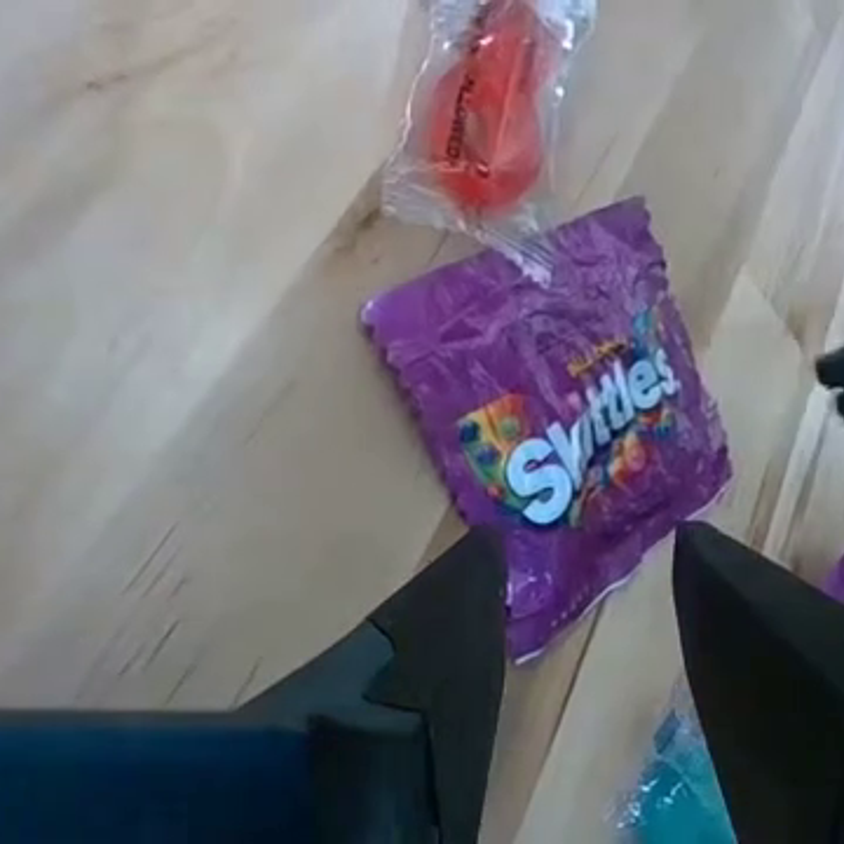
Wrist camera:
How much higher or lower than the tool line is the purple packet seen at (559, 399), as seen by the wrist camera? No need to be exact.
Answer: up 1cm
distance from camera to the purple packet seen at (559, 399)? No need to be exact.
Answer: 15cm
